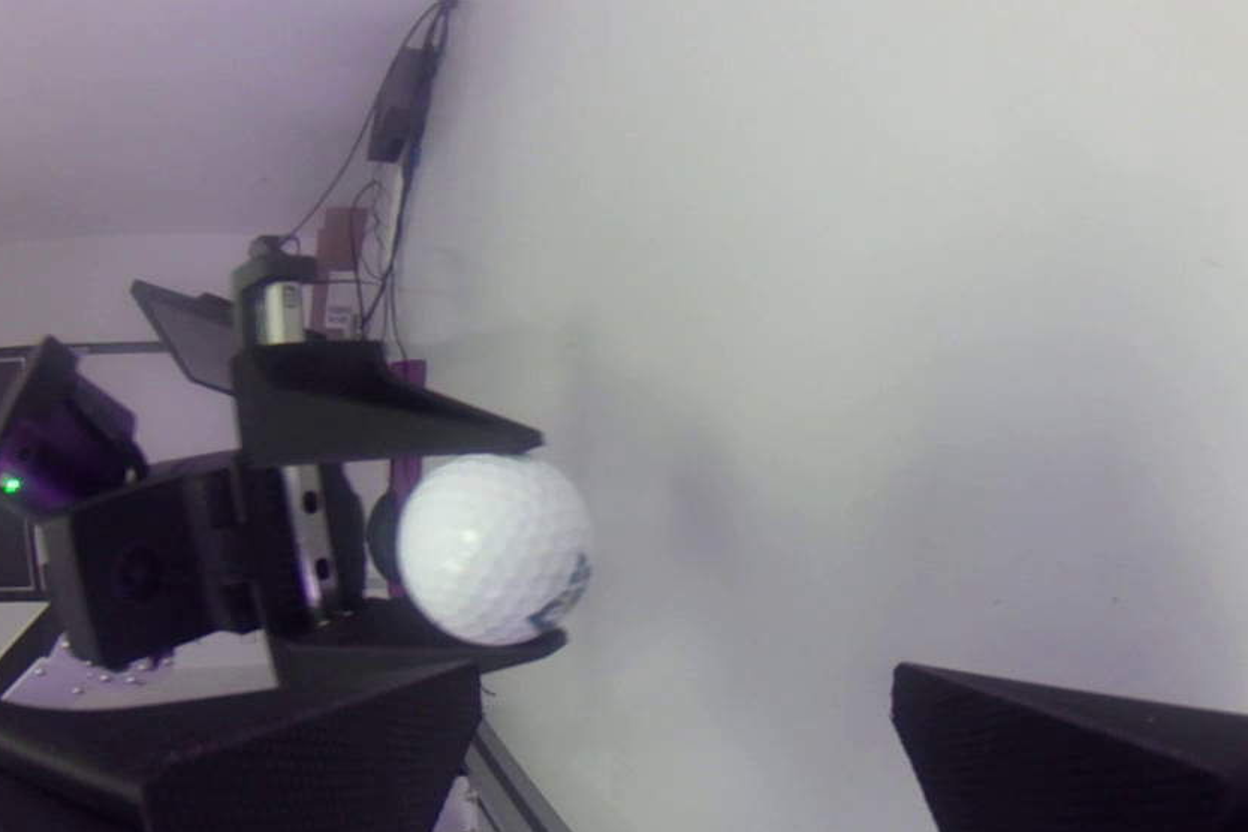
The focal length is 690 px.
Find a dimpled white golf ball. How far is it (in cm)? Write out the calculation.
Location: (499, 534)
Edge pixels: (495, 455), (495, 644)
Size in the image = 644 - 455 = 189 px
Physical size: about 3.9 cm
Distance from the camera = focal length * physical size / size in the image = 690 * 3.9 / 189 = 14.2 cm
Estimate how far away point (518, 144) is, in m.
0.48
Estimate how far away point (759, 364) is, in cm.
25.4
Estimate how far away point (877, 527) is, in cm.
20.9
